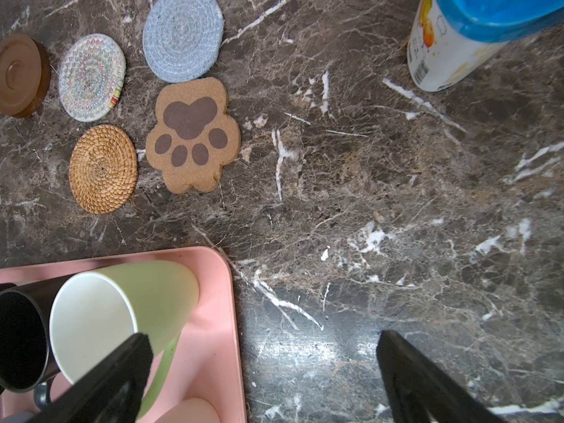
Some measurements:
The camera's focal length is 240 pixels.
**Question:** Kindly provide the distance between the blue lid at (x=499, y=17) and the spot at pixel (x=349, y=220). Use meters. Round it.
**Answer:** 0.15 meters

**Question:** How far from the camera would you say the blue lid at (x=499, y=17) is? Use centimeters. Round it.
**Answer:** 13 centimeters

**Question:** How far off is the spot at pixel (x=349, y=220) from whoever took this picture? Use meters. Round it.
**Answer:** 0.24 meters

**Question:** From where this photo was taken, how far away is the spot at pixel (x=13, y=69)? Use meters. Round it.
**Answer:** 0.31 meters

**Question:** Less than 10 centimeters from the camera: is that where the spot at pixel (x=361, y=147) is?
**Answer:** no

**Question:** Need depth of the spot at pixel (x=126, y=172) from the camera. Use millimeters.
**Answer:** 277 millimeters

